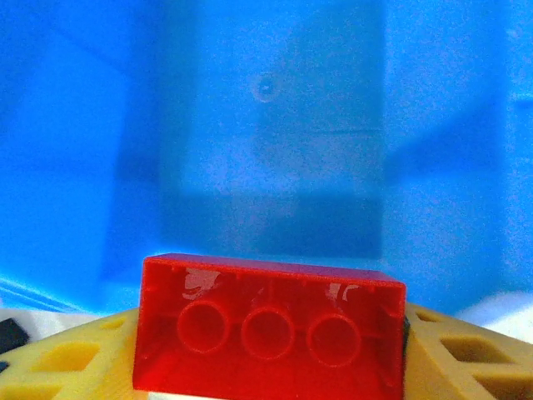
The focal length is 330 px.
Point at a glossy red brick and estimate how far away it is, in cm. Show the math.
Position in the image: (237, 329)
Endpoints: (139, 321), (402, 343)
Size in the image = √((402 − 139)² + (343 − 321)²) = 264 px
Physical size ≈ 6.3 cm
Distance = focal length × physical size ÷ size in the image = 330 × 6.3 ÷ 264 = 7.9 cm
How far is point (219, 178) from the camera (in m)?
0.186
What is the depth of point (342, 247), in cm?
17.5
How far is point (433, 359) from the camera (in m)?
0.065
